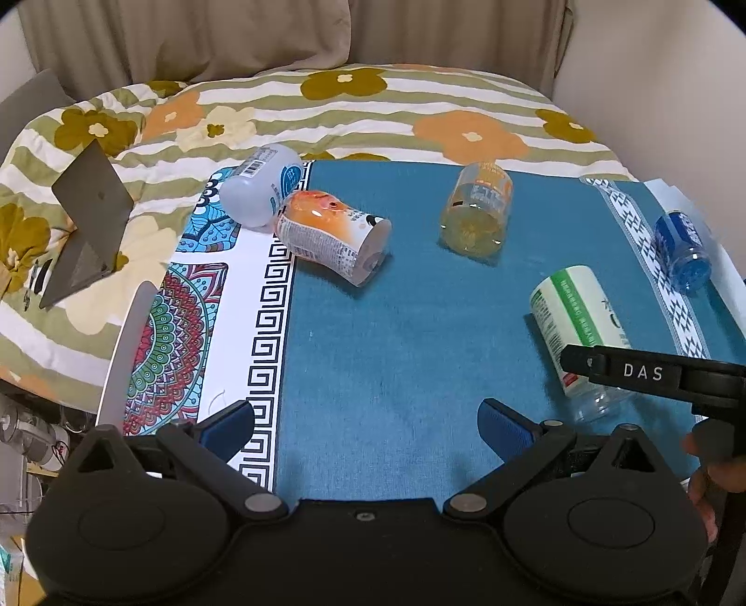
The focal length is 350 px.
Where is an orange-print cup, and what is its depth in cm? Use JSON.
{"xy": [322, 230], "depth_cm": 25.7}
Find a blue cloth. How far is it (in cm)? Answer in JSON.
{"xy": [392, 365], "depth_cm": 25.8}
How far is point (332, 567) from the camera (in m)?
0.045
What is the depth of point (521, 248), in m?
0.319
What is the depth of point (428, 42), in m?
1.057
